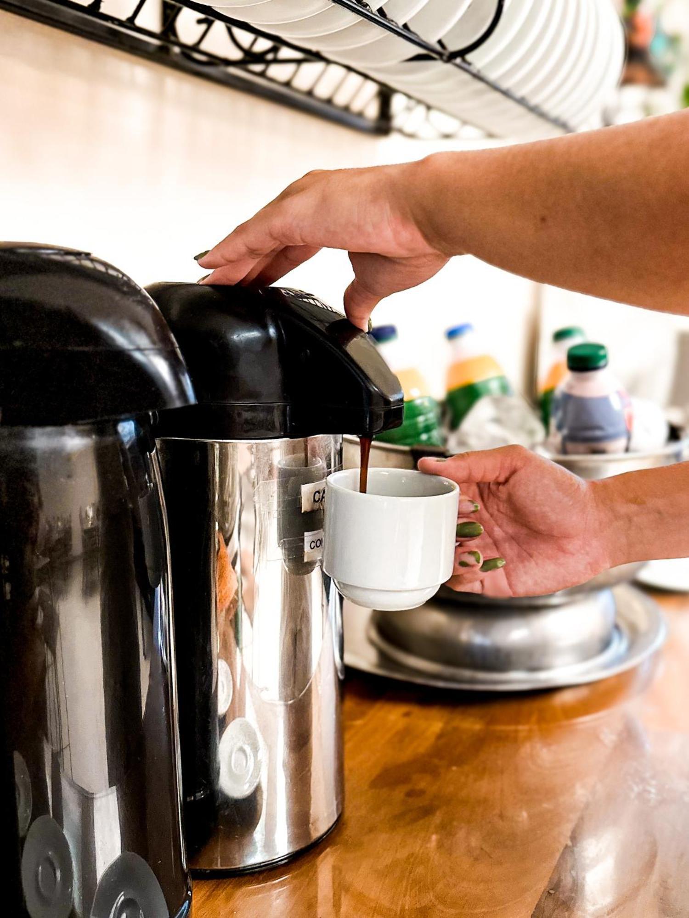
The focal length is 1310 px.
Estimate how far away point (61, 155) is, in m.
0.909
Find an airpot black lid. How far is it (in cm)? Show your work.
Location: (273, 366)
Endpoints: (149, 293), (401, 403)
Size in pixels = √((401 - 149)² + (403 - 293)²) = 275 px
Physical size ≈ 16.2 cm
Distance from the camera = focal length · physical size / size in pixels = 1310 · 16.2 / 275 = 77.2 cm
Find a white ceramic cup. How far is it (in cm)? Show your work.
Location: (389, 536)
Endpoints: (375, 607), (402, 470)
Size in pixels = √((402 - 375)² + (607 - 470)²) = 140 px
Physical size ≈ 8.3 cm
Distance from the camera = focal length · physical size / size in pixels = 1310 · 8.3 / 140 = 77.7 cm
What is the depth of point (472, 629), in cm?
109.3
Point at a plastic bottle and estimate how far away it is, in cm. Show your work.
Location: (413, 395)
Endpoints: (386, 325), (426, 445)
Size in pixels = √((426 - 386)² + (445 - 325)²) = 126 px
Physical size ≈ 11.3 cm
Distance from the camera = focal length · physical size / size in pixels = 1310 · 11.3 / 126 = 117.5 cm
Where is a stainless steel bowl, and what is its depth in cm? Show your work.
Location: (498, 634)
Endpoints: (369, 636), (613, 630)
Size in pixels = √((613 - 369)² + (636 - 630)²) = 244 px
Physical size ≈ 20.6 cm
Distance from the camera = focal length · physical size / size in pixels = 1310 · 20.6 / 244 = 110.6 cm
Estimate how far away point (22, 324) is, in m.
0.638
